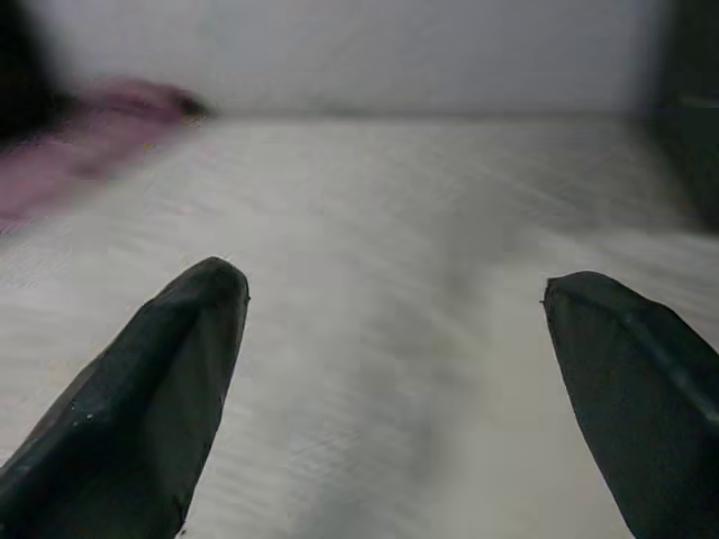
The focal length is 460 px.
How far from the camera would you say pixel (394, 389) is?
Around 54.4 centimeters.
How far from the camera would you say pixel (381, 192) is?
Around 93.9 centimeters.
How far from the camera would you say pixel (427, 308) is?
Around 65.2 centimeters.
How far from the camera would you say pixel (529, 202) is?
Around 87.8 centimeters.
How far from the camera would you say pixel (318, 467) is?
Around 47.5 centimeters.
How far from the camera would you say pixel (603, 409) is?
Around 8.0 centimeters.
